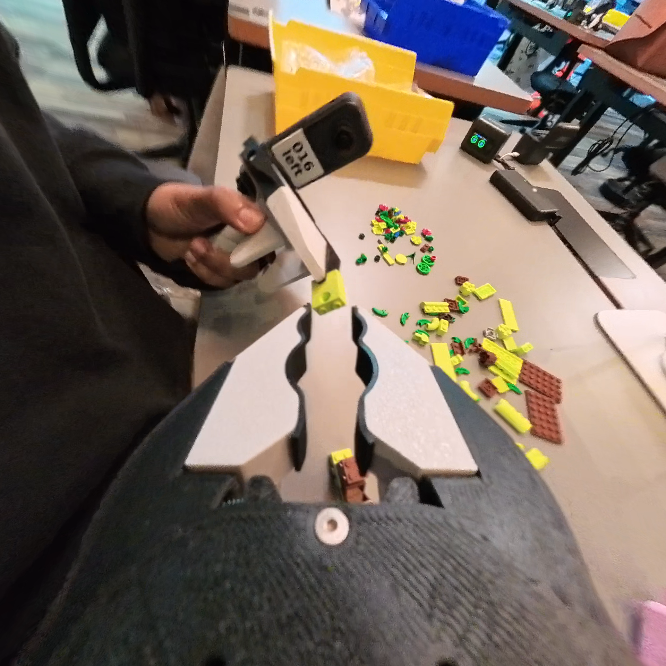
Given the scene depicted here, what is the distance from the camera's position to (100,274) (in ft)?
0.70

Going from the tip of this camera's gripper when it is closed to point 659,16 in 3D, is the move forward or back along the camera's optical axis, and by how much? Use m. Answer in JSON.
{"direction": "forward", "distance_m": 1.205}

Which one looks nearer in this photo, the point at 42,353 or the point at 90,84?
the point at 42,353

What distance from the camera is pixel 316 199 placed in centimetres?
40.3

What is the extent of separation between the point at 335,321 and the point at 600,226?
2.089ft

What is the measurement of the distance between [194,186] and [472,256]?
37.5 cm

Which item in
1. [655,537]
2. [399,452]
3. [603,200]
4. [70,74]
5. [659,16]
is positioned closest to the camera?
[399,452]

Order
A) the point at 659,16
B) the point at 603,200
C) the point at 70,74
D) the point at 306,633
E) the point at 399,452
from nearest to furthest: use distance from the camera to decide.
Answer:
the point at 306,633
the point at 399,452
the point at 659,16
the point at 70,74
the point at 603,200

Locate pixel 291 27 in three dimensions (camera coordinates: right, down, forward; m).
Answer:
(-0.072, -0.525, 0.481)

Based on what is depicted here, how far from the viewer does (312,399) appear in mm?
247

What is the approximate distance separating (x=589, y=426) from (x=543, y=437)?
0.07 meters

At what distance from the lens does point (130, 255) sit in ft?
0.81

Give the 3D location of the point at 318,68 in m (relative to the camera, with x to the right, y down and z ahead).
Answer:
(-0.023, -0.433, 0.457)

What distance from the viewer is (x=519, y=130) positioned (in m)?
2.66

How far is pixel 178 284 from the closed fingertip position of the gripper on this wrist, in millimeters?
183

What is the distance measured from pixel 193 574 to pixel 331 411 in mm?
205

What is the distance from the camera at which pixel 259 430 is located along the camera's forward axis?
71 millimetres

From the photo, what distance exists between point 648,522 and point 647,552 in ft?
0.09

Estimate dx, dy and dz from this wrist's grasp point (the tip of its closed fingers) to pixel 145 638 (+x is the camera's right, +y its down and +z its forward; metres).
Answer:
(-0.026, 0.056, -0.114)

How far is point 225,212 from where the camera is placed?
17.9cm

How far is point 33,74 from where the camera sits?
1.51 m

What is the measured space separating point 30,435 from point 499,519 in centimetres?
20.3

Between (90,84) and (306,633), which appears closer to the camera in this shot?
(306,633)

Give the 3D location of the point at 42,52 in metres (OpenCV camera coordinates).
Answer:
(-1.708, -1.649, 1.643)

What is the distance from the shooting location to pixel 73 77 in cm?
157.9

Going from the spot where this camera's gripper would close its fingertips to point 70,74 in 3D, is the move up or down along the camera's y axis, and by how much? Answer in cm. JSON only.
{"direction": "up", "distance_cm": 145.8}

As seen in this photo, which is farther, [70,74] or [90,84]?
[70,74]
